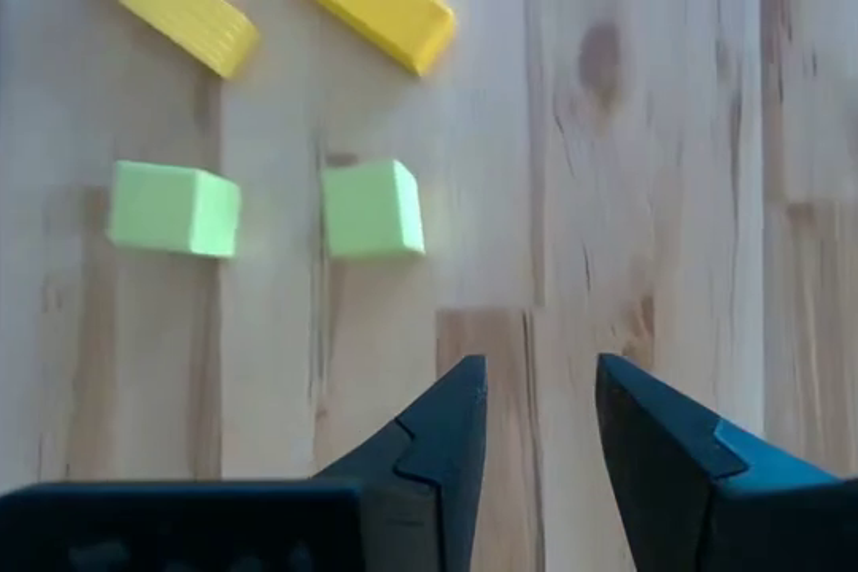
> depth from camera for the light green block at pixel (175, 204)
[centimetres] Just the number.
17.9
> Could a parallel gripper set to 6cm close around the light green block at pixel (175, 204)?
Yes.
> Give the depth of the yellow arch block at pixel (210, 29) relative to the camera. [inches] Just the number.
7.6
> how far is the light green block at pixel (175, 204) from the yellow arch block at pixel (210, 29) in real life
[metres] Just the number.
0.070
